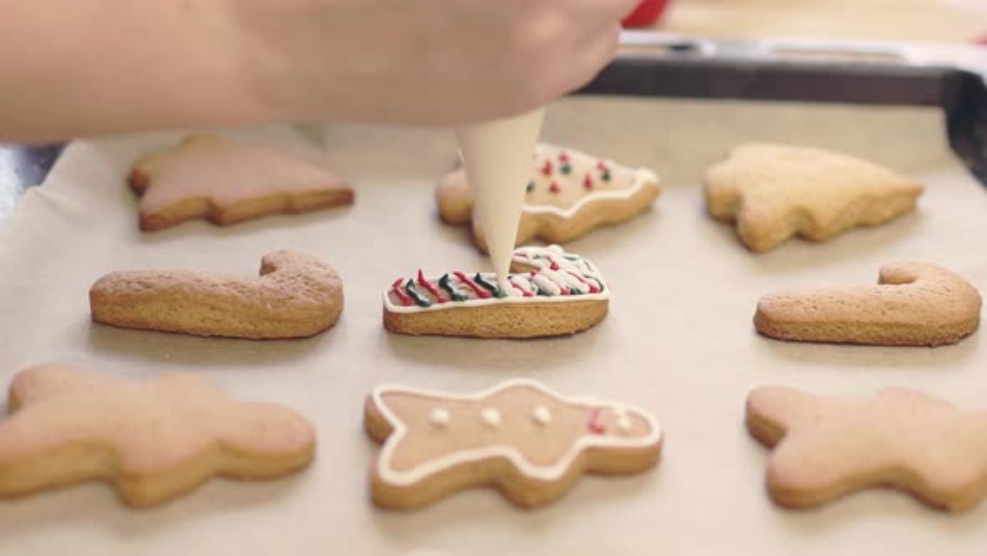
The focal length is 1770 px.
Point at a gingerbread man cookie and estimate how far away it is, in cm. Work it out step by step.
Pixel: (499, 441)
Edges: (378, 441), (659, 437)
Apparent size = √((659 - 378)² + (441 - 437)²) = 281 px
True size ≈ 9.2 cm
Depth = focal length · true size / apparent size = 1770 · 9.2 / 281 = 58.0 cm
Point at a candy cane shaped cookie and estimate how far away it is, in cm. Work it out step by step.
Pixel: (223, 298)
Edges: (89, 302), (340, 295)
Apparent size = √((340 - 89)² + (302 - 295)²) = 251 px
True size ≈ 9.0 cm
Depth = focal length · true size / apparent size = 1770 · 9.0 / 251 = 63.5 cm
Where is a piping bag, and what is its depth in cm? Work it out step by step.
Pixel: (501, 178)
Edges: (501, 287), (502, 119)
Apparent size = √((502 - 501)² + (287 - 119)²) = 168 px
True size ≈ 5.6 cm
Depth = focal length · true size / apparent size = 1770 · 5.6 / 168 = 59.0 cm
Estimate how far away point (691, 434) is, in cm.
60.0
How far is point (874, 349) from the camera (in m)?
0.647
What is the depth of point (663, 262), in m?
0.702
